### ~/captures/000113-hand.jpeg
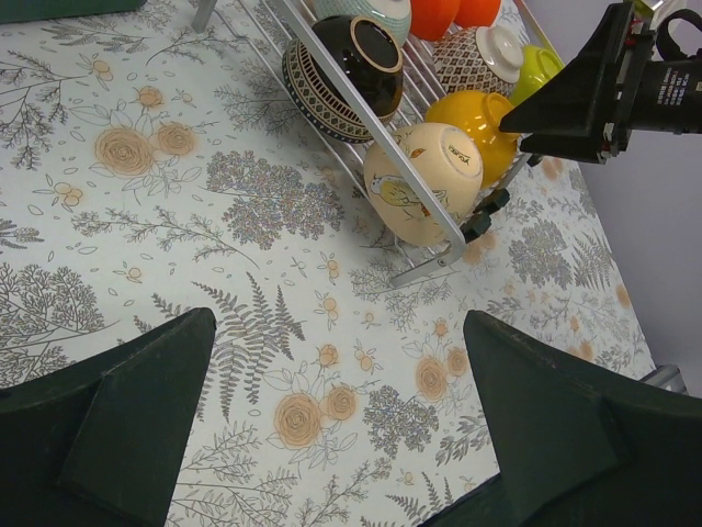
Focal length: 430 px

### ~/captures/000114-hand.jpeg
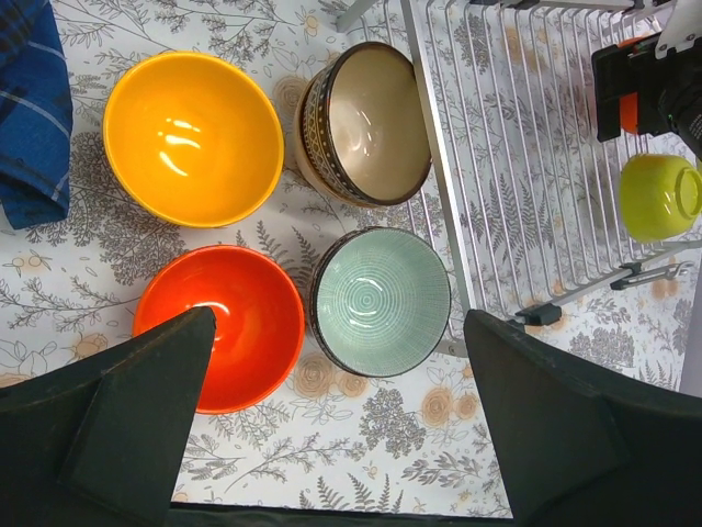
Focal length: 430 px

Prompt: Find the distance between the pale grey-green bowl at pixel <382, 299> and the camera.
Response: 34.9 cm

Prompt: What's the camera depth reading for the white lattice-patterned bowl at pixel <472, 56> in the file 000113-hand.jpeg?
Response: 47.2 cm

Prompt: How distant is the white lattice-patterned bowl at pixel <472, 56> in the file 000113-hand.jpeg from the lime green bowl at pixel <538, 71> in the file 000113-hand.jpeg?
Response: 12.2 cm

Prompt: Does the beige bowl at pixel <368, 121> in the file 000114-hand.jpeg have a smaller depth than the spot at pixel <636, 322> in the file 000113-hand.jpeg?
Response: Yes

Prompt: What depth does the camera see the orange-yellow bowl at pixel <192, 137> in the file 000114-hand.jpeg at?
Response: 30.0 cm

